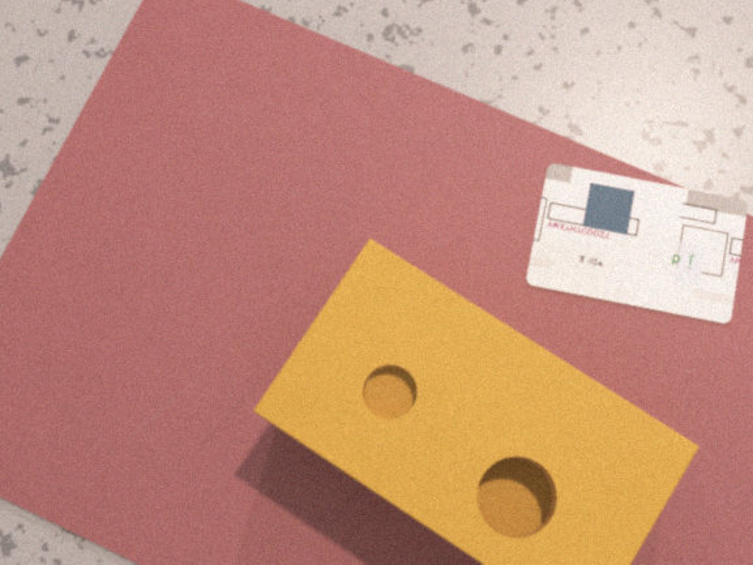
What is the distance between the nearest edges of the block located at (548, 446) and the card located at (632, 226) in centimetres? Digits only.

3

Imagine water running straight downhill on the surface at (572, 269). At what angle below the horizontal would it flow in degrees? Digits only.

0

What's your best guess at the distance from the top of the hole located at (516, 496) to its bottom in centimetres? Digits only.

2

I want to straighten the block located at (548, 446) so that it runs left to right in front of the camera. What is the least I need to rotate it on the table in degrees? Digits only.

34

